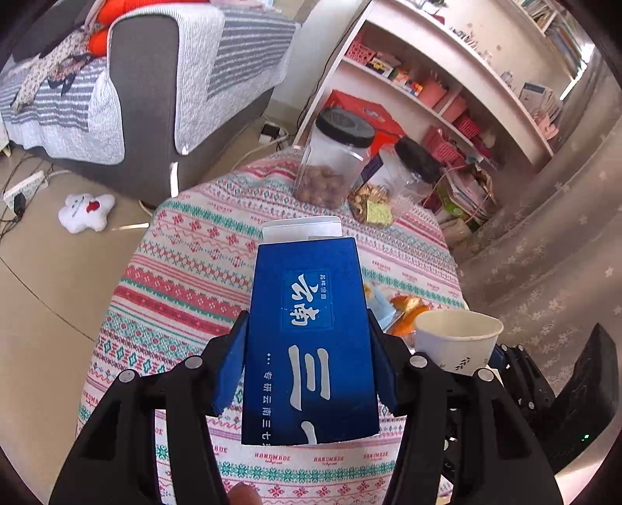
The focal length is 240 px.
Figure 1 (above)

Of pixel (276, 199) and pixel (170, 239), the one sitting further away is pixel (276, 199).
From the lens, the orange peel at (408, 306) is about 301 mm away.
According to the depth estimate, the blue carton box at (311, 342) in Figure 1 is 99 mm from the camera.
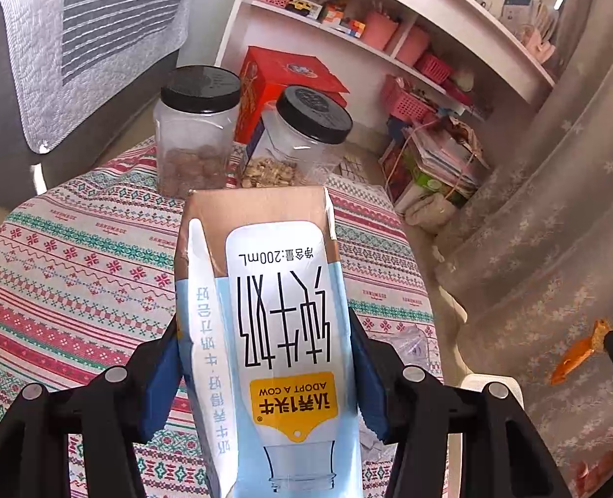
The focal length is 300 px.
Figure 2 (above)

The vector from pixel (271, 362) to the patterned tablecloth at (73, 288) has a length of 271 mm.
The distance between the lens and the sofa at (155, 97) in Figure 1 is 282 mm.
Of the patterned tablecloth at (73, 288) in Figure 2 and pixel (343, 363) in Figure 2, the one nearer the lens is pixel (343, 363) in Figure 2.
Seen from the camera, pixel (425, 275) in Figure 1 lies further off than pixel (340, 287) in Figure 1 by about 334 mm.
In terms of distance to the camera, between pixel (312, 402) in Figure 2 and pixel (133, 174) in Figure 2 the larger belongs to pixel (133, 174) in Figure 2.
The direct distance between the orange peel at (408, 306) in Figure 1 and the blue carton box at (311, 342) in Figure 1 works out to 247 mm.
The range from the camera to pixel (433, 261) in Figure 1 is 483 mm.
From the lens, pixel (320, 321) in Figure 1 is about 104 mm away.
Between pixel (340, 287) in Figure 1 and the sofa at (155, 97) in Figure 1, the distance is 435 mm.
